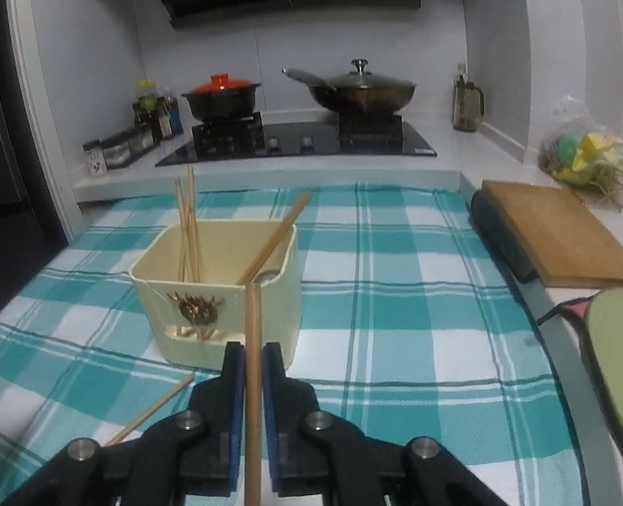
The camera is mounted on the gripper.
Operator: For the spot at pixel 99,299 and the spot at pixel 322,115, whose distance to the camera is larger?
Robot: The spot at pixel 322,115
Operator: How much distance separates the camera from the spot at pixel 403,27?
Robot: 40.3 inches
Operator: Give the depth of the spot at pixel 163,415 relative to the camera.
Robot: 12.0 inches
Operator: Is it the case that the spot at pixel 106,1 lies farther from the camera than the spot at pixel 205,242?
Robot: Yes
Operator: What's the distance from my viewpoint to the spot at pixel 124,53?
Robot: 39.4 inches
